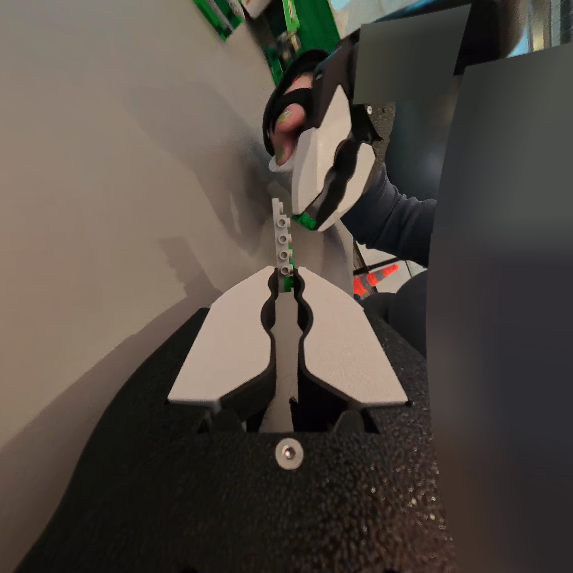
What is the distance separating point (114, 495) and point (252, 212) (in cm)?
19.9

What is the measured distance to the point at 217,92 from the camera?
0.227 metres

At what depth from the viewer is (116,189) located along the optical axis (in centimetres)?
11.0

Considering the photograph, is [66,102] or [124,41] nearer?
[66,102]

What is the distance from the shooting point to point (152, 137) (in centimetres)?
13.8

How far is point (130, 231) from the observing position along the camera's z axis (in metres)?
0.109

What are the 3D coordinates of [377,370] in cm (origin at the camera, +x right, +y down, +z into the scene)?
(2.7, 2.5, 7.2)

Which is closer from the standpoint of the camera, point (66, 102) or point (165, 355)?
point (165, 355)

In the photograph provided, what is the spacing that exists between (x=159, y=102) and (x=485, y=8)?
7.70 inches

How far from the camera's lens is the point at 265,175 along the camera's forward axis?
0.265 meters

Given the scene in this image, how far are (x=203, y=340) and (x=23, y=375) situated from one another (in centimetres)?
4.9

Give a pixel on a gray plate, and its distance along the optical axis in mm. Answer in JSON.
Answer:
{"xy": [281, 238], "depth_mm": 123}

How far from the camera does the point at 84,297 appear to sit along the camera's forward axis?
3.39 inches

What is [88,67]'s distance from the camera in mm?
117

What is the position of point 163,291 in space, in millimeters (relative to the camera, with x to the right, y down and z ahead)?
(-58, 2, 114)

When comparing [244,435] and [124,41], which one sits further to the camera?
[124,41]

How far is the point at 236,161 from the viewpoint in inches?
8.58
